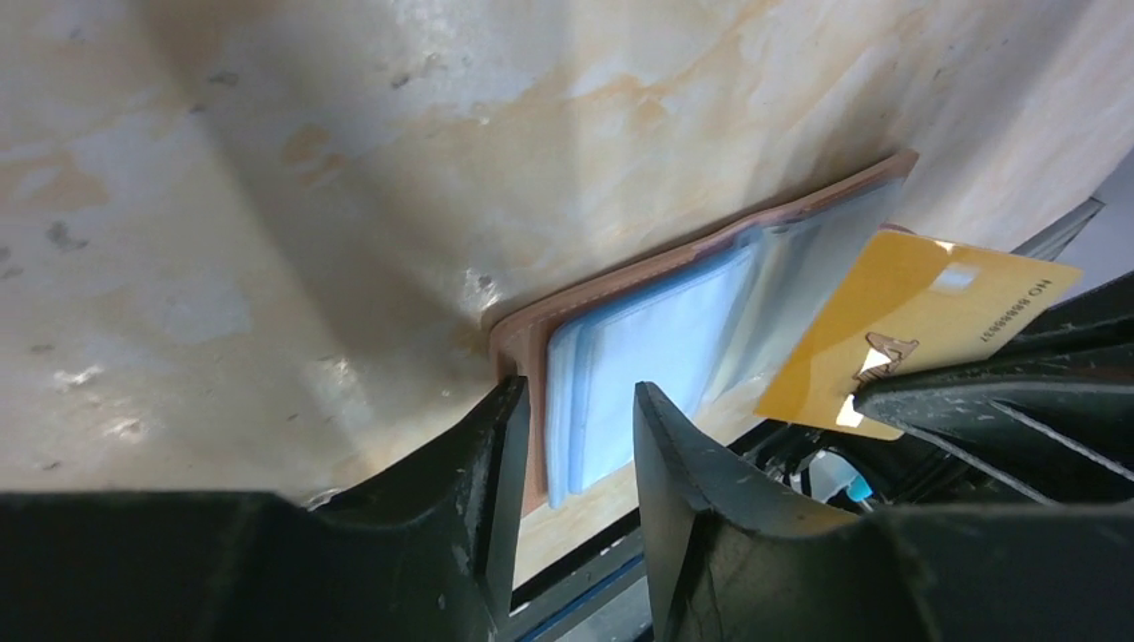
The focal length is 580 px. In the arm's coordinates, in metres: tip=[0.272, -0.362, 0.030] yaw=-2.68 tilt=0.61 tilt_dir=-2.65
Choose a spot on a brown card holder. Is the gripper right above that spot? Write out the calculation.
Brown card holder: pixel (522, 333)
Where the gripper would land: (561, 377)
Error right in the picture ≈ -0.009 m
Error up in the picture ≈ 0.019 m
Picture right, in the arm's axes = (cos(yaw), sin(yaw)) = (cos(-2.68), sin(-2.68)) = (-0.895, -0.445)
Picture up, in the arm's axes = (-sin(yaw), cos(yaw)) = (0.445, -0.895)
Move = error right × picture right + error up × picture up = -0.009 × (-0.895, -0.445) + 0.019 × (0.445, -0.895) = (0.017, -0.013) m
New position = tip + move = (0.272, -0.362) + (0.017, -0.013) = (0.289, -0.375) m
Length of the move = √(0.017² + (-0.013)²) = 0.021 m
Lined up (within 0.02 m)? 0.021 ≥ 0.02, so no
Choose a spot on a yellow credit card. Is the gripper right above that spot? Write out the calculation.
Yellow credit card: pixel (935, 300)
Where the gripper would land: (561, 377)
Error right in the picture ≈ 0.092 m
Error up in the picture ≈ 0.014 m
Picture right, in the arm's axes = (cos(yaw), sin(yaw)) = (cos(-2.68), sin(-2.68)) = (-0.895, -0.445)
Picture up, in the arm's axes = (-sin(yaw), cos(yaw)) = (0.445, -0.895)
Move = error right × picture right + error up × picture up = 0.092 × (-0.895, -0.445) + 0.014 × (0.445, -0.895) = (-0.076, -0.053) m
New position = tip + move = (0.272, -0.362) + (-0.076, -0.053) = (0.196, -0.415) m
Length of the move = √((-0.076)² + (-0.053)²) = 0.093 m
Lined up (within 0.02 m)? 0.093 ≥ 0.02, so no
